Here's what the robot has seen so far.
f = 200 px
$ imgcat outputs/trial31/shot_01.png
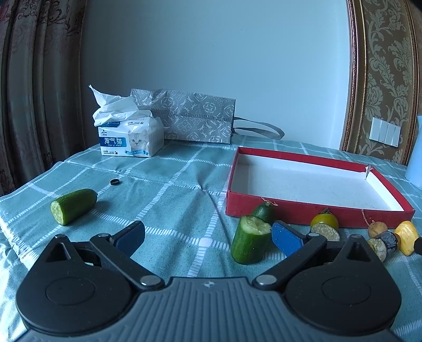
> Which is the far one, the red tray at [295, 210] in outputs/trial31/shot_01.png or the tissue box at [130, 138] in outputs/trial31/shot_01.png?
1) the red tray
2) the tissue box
2) the tissue box
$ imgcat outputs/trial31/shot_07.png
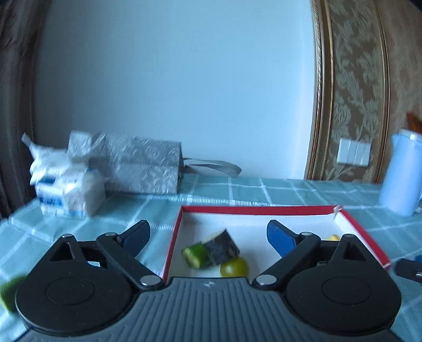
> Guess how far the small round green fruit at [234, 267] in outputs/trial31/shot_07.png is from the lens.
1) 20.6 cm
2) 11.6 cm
1) 20.6 cm
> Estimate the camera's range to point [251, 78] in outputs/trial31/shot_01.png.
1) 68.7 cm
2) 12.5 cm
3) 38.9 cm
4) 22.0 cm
1) 68.7 cm
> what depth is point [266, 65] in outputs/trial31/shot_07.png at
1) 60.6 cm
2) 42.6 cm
1) 60.6 cm
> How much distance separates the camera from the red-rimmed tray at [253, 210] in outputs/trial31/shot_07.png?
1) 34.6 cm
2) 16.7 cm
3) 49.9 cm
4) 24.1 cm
1) 34.6 cm
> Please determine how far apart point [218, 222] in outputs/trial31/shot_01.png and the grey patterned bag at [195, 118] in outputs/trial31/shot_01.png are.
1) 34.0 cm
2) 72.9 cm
1) 34.0 cm
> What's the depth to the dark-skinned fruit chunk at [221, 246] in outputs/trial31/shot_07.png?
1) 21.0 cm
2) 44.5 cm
1) 21.0 cm
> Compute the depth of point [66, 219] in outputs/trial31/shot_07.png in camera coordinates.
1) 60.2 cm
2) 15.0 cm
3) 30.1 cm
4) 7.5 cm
3) 30.1 cm
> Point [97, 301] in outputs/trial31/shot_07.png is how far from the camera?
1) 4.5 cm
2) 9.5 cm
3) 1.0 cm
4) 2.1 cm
1) 4.5 cm
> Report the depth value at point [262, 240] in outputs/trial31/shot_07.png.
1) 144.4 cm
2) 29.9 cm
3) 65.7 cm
2) 29.9 cm
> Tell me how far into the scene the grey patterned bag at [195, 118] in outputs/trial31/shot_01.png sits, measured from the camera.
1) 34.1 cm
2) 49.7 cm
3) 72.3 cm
2) 49.7 cm
